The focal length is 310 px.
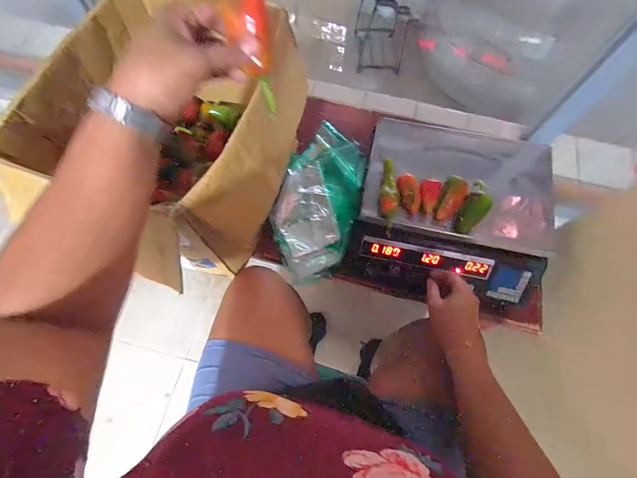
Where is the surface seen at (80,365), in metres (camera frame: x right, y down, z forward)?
(-0.206, 0.109, 0.268)

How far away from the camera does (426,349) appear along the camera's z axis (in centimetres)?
45.5

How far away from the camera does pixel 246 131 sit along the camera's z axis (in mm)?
384

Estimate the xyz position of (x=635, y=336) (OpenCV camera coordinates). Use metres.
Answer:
(0.437, 0.134, 0.426)

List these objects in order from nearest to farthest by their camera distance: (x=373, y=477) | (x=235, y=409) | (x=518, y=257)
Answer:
(x=373, y=477) → (x=235, y=409) → (x=518, y=257)

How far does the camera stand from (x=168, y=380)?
0.53 m

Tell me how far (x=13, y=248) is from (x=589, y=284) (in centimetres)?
74.4

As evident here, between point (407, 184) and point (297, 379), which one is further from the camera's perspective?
point (407, 184)

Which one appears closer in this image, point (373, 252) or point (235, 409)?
point (235, 409)

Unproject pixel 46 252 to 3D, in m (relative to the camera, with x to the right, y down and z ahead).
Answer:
(-0.220, 0.011, 0.251)

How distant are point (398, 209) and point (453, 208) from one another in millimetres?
93

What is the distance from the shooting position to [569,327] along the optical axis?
0.53 metres

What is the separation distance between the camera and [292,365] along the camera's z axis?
50.2cm

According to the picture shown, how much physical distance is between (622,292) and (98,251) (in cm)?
67.8

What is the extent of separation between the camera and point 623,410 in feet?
1.38

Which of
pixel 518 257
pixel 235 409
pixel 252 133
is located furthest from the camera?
pixel 518 257

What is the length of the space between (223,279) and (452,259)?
0.43 metres

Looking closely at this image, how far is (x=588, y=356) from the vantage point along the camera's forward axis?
48.6cm

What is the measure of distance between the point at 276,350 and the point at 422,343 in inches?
9.21

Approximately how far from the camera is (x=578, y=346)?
1.665 feet

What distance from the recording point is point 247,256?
593mm

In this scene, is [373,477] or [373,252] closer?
[373,477]

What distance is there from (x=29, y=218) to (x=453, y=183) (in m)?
0.55
